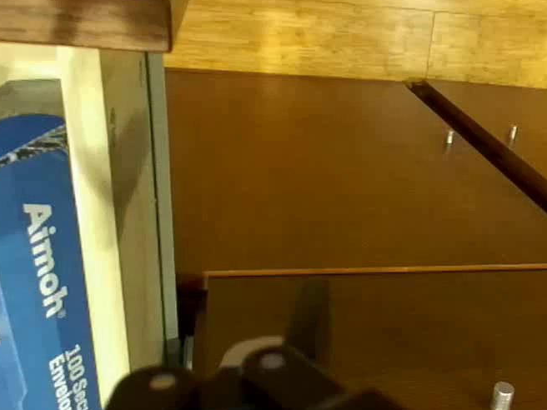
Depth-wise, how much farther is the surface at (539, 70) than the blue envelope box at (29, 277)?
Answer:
The surface at (539, 70) sits 93.5 centimetres further back.
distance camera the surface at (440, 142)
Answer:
The camera is 85.5 centimetres from the surface at (440, 142).
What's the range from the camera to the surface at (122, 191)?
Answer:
Maybe 25.8 centimetres.
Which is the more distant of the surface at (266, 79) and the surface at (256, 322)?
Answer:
I'd go with the surface at (266, 79).
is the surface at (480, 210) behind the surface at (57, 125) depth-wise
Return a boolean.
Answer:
true
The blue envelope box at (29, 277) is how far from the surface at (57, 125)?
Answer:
Roughly 6.5 centimetres.
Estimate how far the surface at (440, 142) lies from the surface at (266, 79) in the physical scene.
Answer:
Somewhere around 40.2 centimetres.
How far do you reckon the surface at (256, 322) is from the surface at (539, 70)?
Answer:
Approximately 102.3 centimetres.
